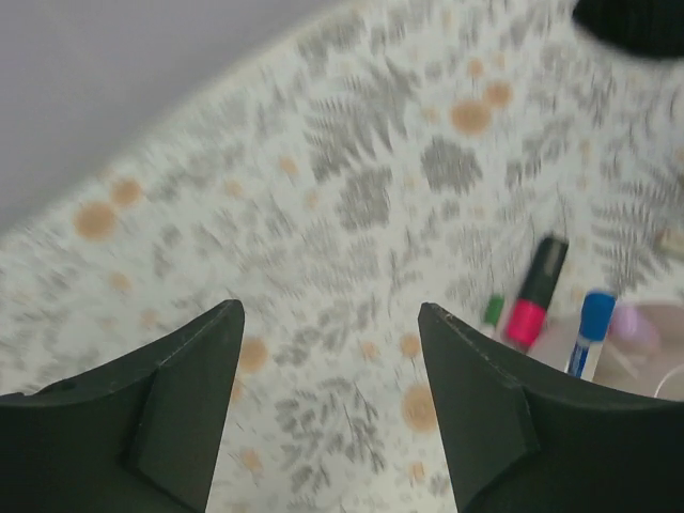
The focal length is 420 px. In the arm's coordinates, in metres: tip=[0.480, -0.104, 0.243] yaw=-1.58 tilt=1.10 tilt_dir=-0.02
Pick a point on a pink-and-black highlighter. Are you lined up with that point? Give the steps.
Pink-and-black highlighter: pixel (528, 312)
Going straight down, the gripper lands at: (327, 336)
Offset right in the image ≈ 0.171 m
Offset up in the image ≈ 0.019 m
Image right, in the arm's axes = (cos(yaw), sin(yaw)) = (cos(-1.58), sin(-1.58)) = (-0.009, -1.000)
Image up, in the arm's axes = (-sin(yaw), cos(yaw)) = (1.000, -0.009)
Move = offset right × image right + offset up × image up = 0.171 × (-0.009, -1.000) + 0.019 × (1.000, -0.009) = (0.017, -0.171) m
Target = tip + move = (0.480, -0.104) + (0.017, -0.171) = (0.497, -0.275) m
Distance to move = √(0.017² + (-0.171)²) = 0.172 m
Lined up (within 0.02 m)? 0.172 ≥ 0.02, so no
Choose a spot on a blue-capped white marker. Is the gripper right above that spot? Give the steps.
Blue-capped white marker: pixel (600, 304)
Going straight down, the gripper lands at: (327, 336)
Offset right in the image ≈ 0.177 m
Offset up in the image ≈ 0.017 m
Image right, in the arm's axes = (cos(yaw), sin(yaw)) = (cos(-1.58), sin(-1.58)) = (-0.009, -1.000)
Image up, in the arm's axes = (-sin(yaw), cos(yaw)) = (1.000, -0.009)
Move = offset right × image right + offset up × image up = 0.177 × (-0.009, -1.000) + 0.017 × (1.000, -0.009) = (0.015, -0.177) m
Target = tip + move = (0.480, -0.104) + (0.015, -0.177) = (0.495, -0.281) m
Distance to move = √(0.015² + (-0.177)²) = 0.178 m
Lined up (within 0.02 m)? 0.178 ≥ 0.02, so no
